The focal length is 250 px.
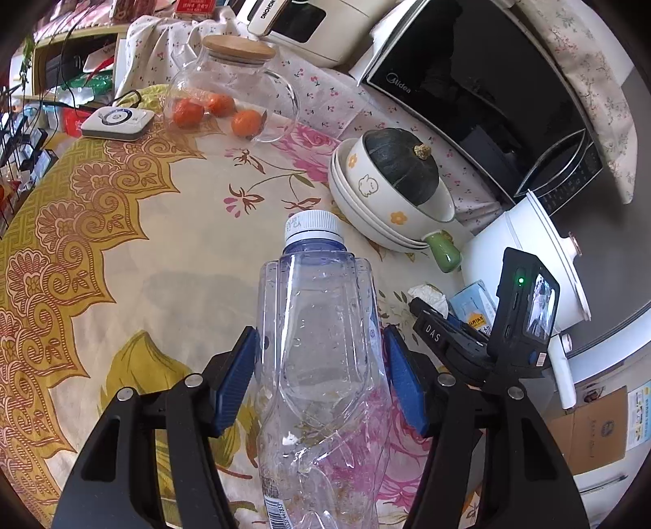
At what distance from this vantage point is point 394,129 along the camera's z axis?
0.240 meters

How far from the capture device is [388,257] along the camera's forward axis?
29.4 cm

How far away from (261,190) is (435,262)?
259 millimetres

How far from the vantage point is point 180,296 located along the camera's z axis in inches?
6.49

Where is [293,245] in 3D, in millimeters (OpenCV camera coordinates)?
(-13, -12, 120)

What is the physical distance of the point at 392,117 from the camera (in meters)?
0.345

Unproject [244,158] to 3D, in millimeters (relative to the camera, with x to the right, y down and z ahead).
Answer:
(-89, -130, 266)

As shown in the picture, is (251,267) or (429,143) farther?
(429,143)

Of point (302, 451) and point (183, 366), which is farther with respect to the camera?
point (183, 366)

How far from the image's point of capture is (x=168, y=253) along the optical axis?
0.174 metres

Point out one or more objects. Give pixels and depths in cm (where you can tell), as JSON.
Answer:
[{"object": "floral tablecloth", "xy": [163, 252], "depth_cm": 17.2}, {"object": "glass jar", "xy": [232, 90]}, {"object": "crushed clear plastic bottle", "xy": [322, 346]}, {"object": "tissue", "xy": [427, 293], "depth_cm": 27.4}, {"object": "microwave", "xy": [468, 81], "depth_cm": 23.3}]

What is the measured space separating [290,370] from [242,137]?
0.298m

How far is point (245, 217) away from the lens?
22.8 centimetres

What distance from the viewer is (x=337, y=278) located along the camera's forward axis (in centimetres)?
10.8

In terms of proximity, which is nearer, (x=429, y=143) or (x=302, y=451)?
(x=302, y=451)

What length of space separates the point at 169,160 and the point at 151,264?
0.419 ft

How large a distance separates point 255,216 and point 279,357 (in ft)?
0.559

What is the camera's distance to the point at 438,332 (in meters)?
0.170
